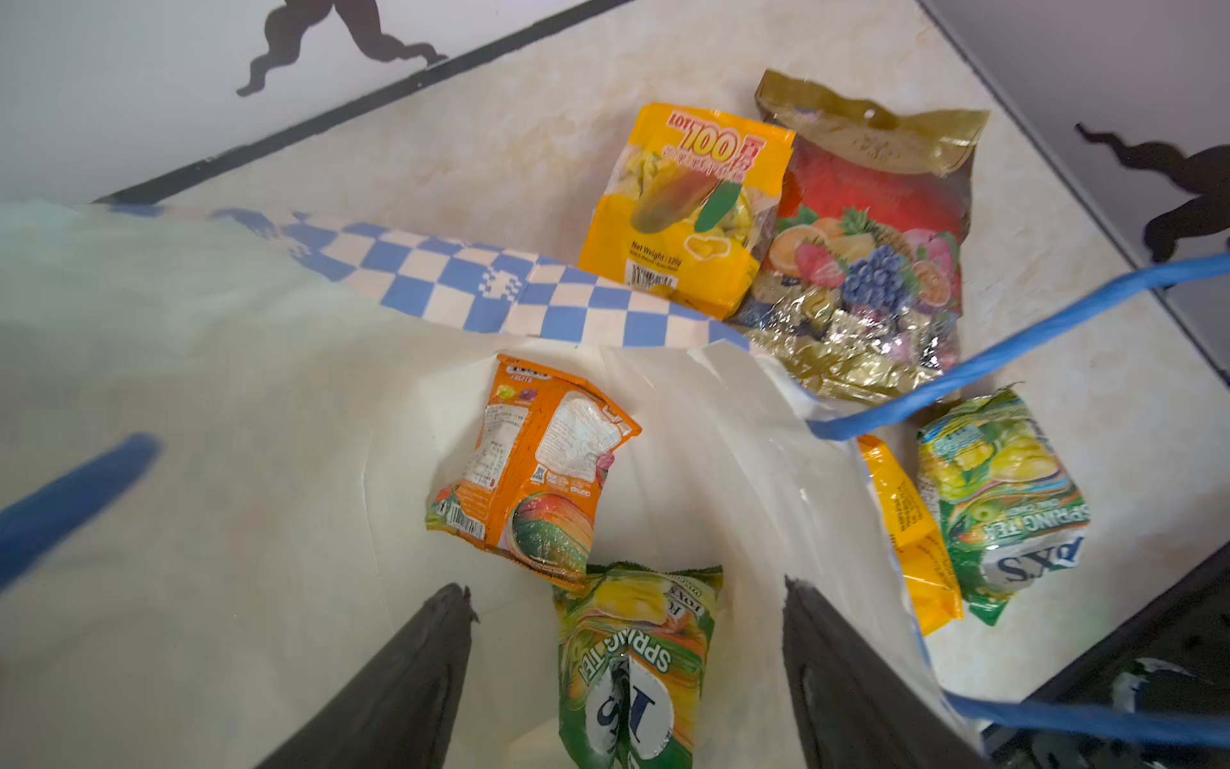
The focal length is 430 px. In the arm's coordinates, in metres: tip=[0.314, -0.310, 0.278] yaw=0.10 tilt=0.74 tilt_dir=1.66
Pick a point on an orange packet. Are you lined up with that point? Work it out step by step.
Orange packet: pixel (532, 479)
Going straight down, the gripper lands at: (615, 527)
Gap right in the image ≈ -0.059 m
Gap up in the image ≈ 0.034 m
Image right, in the arm's axes = (cos(yaw), sin(yaw)) = (cos(0.10), sin(0.10)) = (0.995, 0.100)
Image up, in the arm's axes = (-sin(yaw), cos(yaw)) = (-0.100, 0.995)
Move = gap right * image right + gap up * image up = -0.059 * (0.995, 0.100) + 0.034 * (-0.100, 0.995) = (-0.062, 0.028) m
Goal = tip + move = (0.314, -0.310) + (-0.062, 0.028) = (0.252, -0.282) m
Length of the move = sqrt((-0.062)^2 + 0.028^2) = 0.068 m
Lined up (within 0.02 m)? 0.068 >= 0.02, so no
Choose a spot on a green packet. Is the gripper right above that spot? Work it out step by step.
Green packet: pixel (631, 665)
Going straight down, the gripper lands at: (615, 527)
Gap right in the image ≈ 0.009 m
Gap up in the image ≈ -0.063 m
Image right, in the arm's axes = (cos(yaw), sin(yaw)) = (cos(0.10), sin(0.10)) = (0.995, 0.100)
Image up, in the arm's axes = (-sin(yaw), cos(yaw)) = (-0.100, 0.995)
Move = gap right * image right + gap up * image up = 0.009 * (0.995, 0.100) + (-0.063) * (-0.100, 0.995) = (0.015, -0.062) m
Goal = tip + move = (0.314, -0.310) + (0.015, -0.062) = (0.329, -0.372) m
Length of the move = sqrt(0.015^2 + (-0.062)^2) = 0.064 m
Lined up (within 0.02 m)? 0.064 >= 0.02, so no
